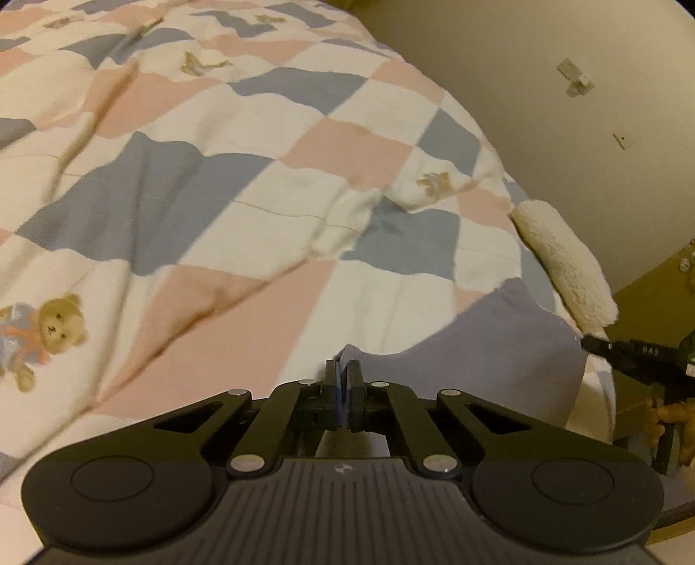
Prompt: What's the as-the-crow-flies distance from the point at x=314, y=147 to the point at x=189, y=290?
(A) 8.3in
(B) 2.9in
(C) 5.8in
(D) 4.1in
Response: A

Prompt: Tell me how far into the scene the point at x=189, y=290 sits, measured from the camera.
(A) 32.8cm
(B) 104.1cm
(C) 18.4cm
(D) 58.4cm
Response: C

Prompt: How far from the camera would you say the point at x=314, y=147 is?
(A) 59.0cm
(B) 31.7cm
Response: B

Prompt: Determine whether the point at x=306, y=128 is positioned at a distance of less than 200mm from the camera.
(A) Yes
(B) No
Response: B

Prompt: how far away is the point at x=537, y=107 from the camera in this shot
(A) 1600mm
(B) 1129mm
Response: B

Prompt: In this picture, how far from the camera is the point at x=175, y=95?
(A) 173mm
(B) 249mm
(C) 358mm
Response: B

